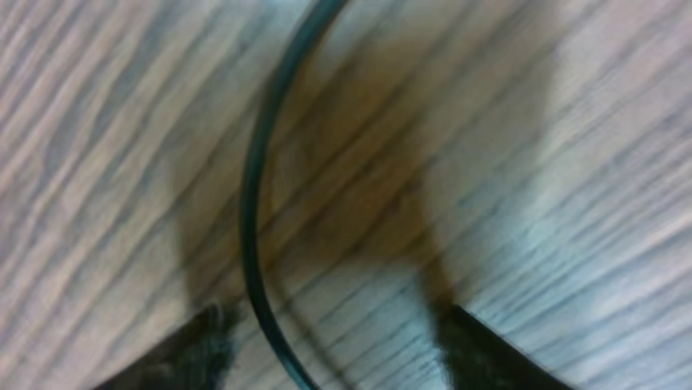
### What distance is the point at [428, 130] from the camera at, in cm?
approximately 8.3 cm

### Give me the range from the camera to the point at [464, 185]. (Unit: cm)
approximately 8.7 cm

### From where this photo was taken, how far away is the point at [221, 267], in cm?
approximately 9.7 cm

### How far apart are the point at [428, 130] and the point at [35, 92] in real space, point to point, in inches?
approximately 3.8 in

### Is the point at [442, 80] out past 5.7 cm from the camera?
yep

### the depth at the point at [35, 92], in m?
approximately 0.085 m

